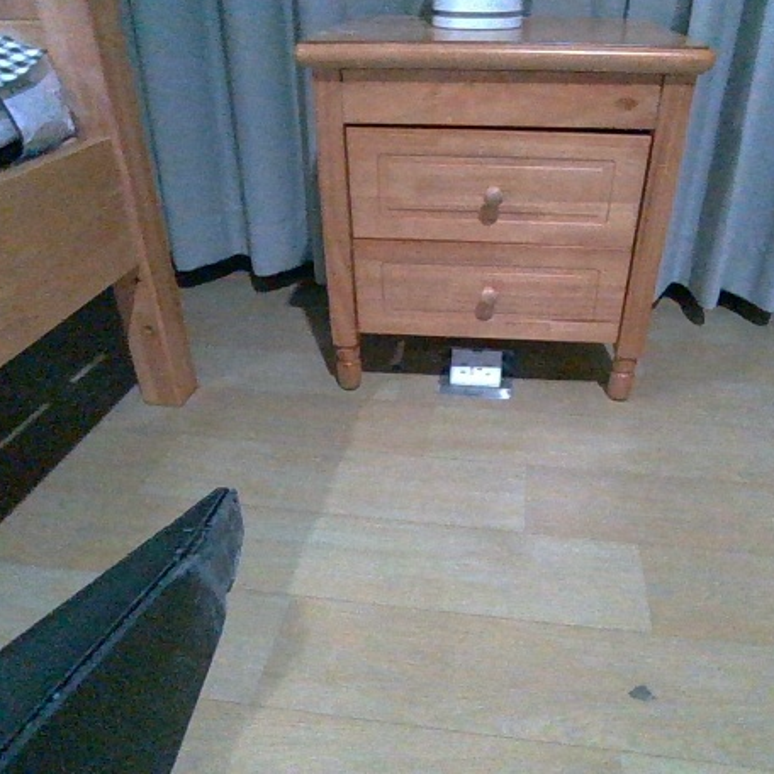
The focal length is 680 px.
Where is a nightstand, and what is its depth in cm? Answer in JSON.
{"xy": [499, 163], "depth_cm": 84.0}
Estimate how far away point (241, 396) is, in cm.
104.3
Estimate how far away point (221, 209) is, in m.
1.239
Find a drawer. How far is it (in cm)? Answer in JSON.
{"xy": [423, 184], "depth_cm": 85.9}
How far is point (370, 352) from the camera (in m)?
1.169
